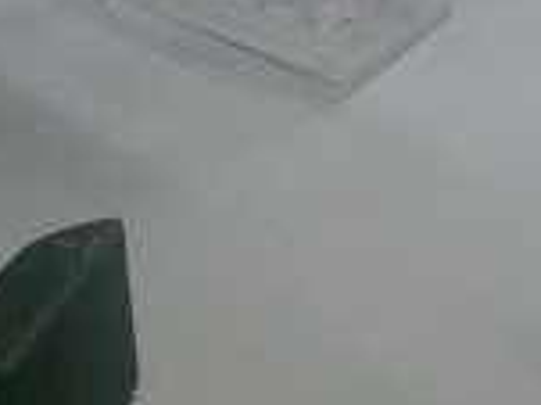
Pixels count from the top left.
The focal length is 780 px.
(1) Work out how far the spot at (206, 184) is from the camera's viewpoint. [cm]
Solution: 28.8 centimeters
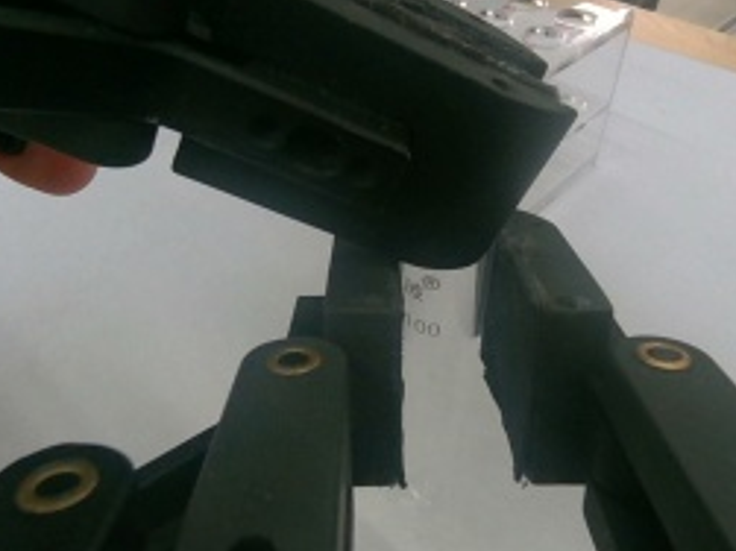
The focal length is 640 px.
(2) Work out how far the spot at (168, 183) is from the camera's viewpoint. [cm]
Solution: 29.3 centimeters
